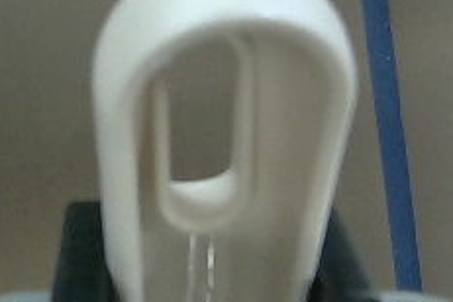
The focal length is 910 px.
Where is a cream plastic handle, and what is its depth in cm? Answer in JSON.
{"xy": [212, 255], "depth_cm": 15.3}
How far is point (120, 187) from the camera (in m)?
0.12
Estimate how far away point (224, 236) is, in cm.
15.1
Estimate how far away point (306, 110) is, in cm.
12.7
